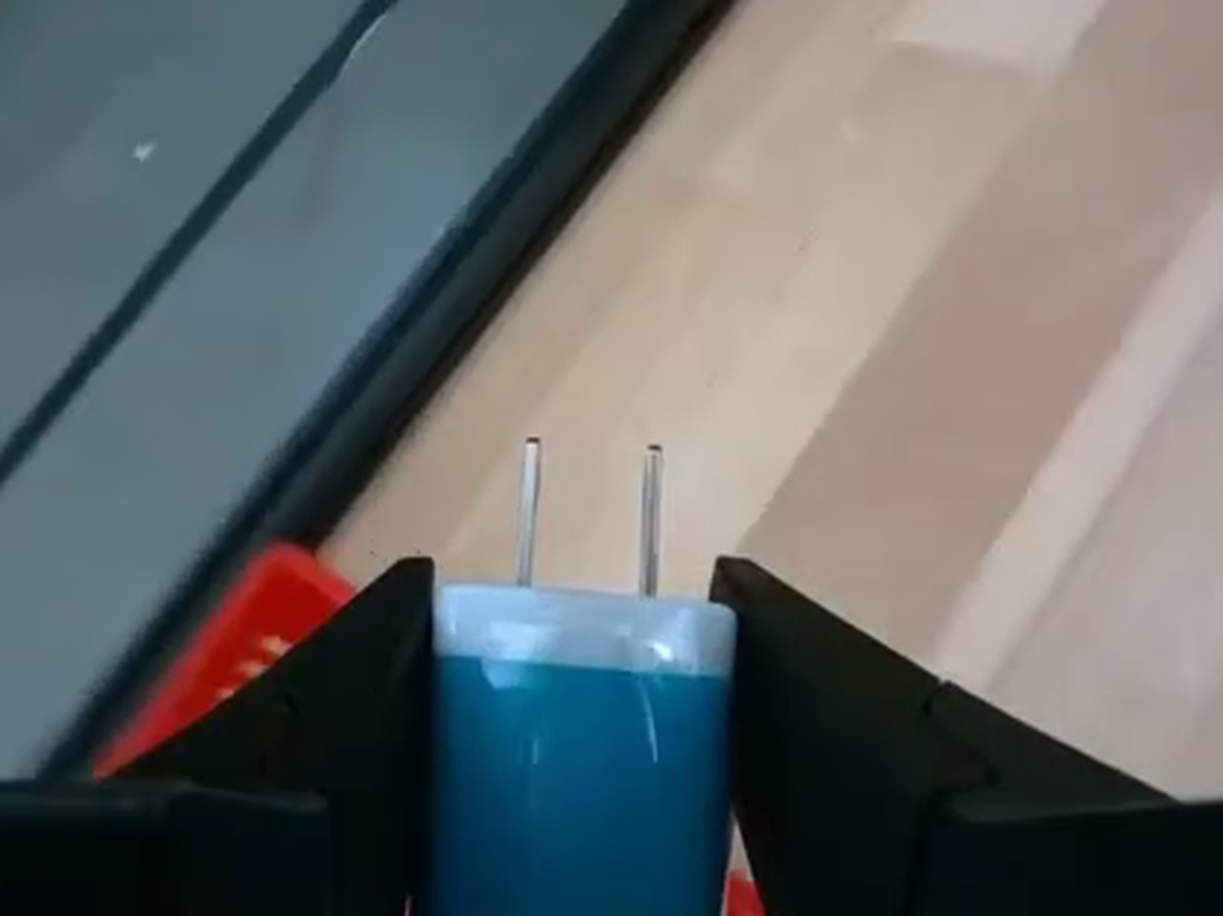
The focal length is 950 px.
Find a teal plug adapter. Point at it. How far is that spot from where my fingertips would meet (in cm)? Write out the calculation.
Where the fingertips would meet: pixel (563, 601), depth ~ 11.0 cm
Teal plug adapter: pixel (579, 777), depth ~ 7.8 cm
Forward = object depth - fingertip depth = 7.8 - 11.0 = -3.2 cm
Right of the fingertips ~ -0.2 cm
Down from the fingertips ~ 0.9 cm
Total distance = sqrt(forward**2 + right**2 + down**2) = sqrt((-3.2)**2 + (-0.2)**2 + 0.9**2) = 3.3 cm
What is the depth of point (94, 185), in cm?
188.7
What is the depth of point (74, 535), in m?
1.484
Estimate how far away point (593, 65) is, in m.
0.299
